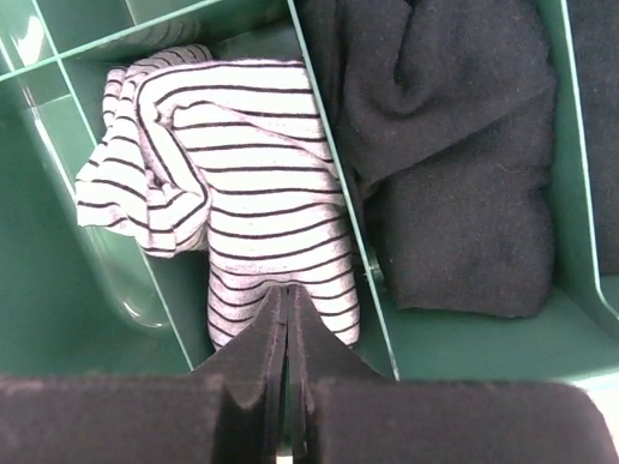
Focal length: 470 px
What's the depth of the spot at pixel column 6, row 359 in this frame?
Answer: 14.5 cm.
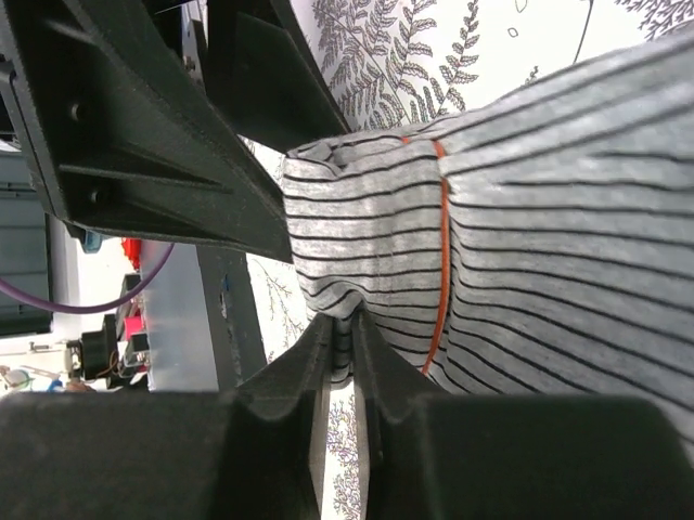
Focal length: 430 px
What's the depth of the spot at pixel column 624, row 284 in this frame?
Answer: 9.2 cm.
